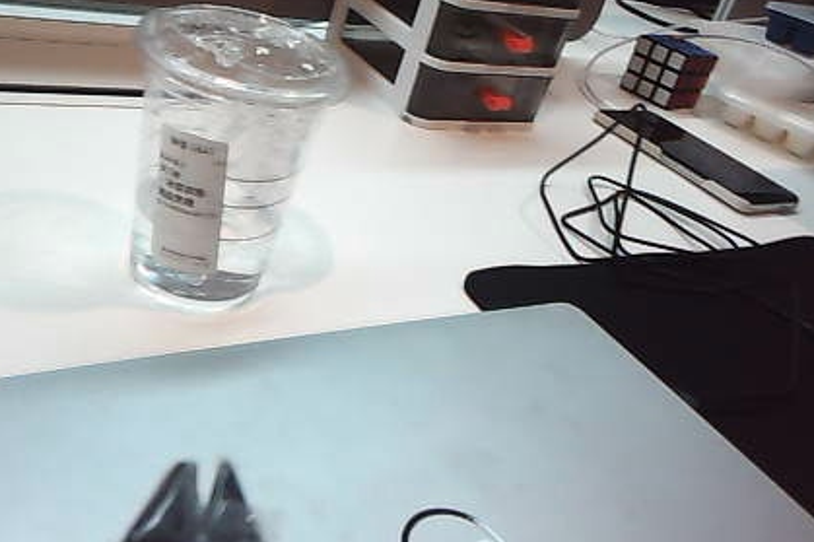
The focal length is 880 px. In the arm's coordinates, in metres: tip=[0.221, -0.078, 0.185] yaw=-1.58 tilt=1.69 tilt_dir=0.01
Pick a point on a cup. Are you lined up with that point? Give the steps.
Cup: pixel (224, 162)
Spot straight below the gripper: below the picture
Error right in the picture ≈ -0.005 m
Error up in the picture ≈ 0.262 m
Picture right, in the arm's axes = (cos(yaw), sin(yaw)) = (cos(-1.58), sin(-1.58)) = (-0.009, -1.000)
Picture up, in the arm's axes = (-sin(yaw), cos(yaw)) = (1.000, -0.009)
Move = error right × picture right + error up × picture up = -0.005 × (-0.009, -1.000) + 0.262 × (1.000, -0.009) = (0.262, 0.003) m
Goal = tip + move = (0.221, -0.078) + (0.262, 0.003) = (0.483, -0.075) m
Length of the move = √(0.262² + 0.003²) = 0.262 m
Lined up (within 0.02 m)? 0.262 ≥ 0.02, so no
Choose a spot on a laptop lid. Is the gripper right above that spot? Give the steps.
Laptop lid: pixel (428, 455)
Spot straight below the gripper: below the picture
Error right in the picture ≈ 0.089 m
Error up in the picture ≈ 0.188 m
Picture right, in the arm's axes = (cos(yaw), sin(yaw)) = (cos(-1.58), sin(-1.58)) = (-0.009, -1.000)
Picture up, in the arm's axes = (-sin(yaw), cos(yaw)) = (1.000, -0.009)
Move = error right × picture right + error up × picture up = 0.089 × (-0.009, -1.000) + 0.188 × (1.000, -0.009) = (0.187, -0.091) m
Goal = tip + move = (0.221, -0.078) + (0.187, -0.091) = (0.408, -0.169) m
Length of the move = √(0.187² + (-0.091)²) = 0.208 m
Lined up (within 0.02 m)? 0.208 ≥ 0.02, so no
